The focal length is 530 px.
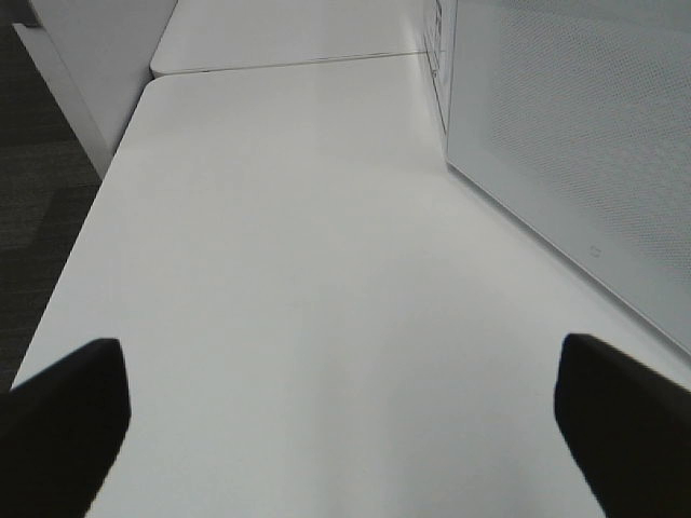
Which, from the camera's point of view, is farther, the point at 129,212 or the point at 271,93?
the point at 271,93

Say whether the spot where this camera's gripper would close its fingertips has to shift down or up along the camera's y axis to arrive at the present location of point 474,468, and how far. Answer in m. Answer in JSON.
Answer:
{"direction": "down", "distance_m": 0.115}

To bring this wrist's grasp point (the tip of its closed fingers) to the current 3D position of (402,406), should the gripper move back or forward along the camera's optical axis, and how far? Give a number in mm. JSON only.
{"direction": "forward", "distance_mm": 249}

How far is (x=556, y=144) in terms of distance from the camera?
39.0 cm

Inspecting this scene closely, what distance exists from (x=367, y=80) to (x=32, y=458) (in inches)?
24.18

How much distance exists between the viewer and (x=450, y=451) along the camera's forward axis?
34.6cm

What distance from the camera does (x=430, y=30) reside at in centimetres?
61.8

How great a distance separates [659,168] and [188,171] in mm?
435

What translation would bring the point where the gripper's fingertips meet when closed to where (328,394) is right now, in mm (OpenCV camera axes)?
(-10, 82, 260)

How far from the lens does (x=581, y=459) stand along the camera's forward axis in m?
0.11

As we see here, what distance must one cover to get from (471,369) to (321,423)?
0.371ft

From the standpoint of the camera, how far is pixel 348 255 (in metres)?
0.47

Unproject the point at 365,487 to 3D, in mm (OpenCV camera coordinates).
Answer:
(14, 158, 336)

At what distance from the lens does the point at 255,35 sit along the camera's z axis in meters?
0.76

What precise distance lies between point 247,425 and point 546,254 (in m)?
0.27

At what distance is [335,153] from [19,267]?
1232 millimetres

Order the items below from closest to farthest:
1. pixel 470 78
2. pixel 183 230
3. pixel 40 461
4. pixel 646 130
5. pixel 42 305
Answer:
pixel 40 461 → pixel 646 130 → pixel 470 78 → pixel 183 230 → pixel 42 305

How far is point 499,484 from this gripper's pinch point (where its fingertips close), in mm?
260

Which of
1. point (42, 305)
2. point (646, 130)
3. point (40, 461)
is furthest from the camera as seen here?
point (42, 305)

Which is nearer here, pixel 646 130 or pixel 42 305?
pixel 646 130

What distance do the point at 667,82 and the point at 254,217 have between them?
0.35 meters

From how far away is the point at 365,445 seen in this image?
354mm

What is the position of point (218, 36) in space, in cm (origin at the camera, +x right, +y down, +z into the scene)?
(-17.9, -28.7, 77.1)

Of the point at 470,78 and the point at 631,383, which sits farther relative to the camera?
the point at 470,78

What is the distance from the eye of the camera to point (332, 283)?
17.66 inches

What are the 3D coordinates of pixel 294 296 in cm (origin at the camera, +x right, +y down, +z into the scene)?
(-4.1, 5.1, 44.4)

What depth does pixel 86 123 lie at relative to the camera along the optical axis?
0.58 meters
